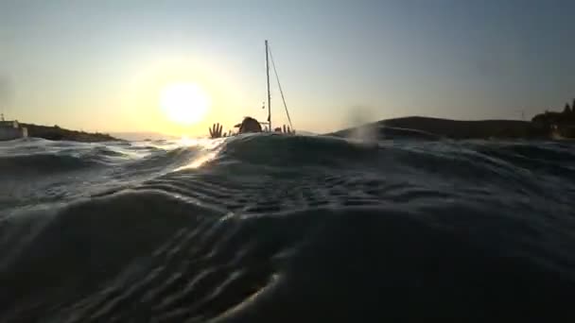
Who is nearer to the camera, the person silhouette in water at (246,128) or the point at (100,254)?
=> the point at (100,254)
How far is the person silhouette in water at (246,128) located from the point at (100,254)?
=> approx. 2.70 m
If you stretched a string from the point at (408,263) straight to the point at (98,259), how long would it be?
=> approx. 1.08 m
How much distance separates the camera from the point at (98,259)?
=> approx. 1.72 m
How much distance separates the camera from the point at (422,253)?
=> approx. 1.66 m
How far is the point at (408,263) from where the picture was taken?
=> approx. 1.64 m
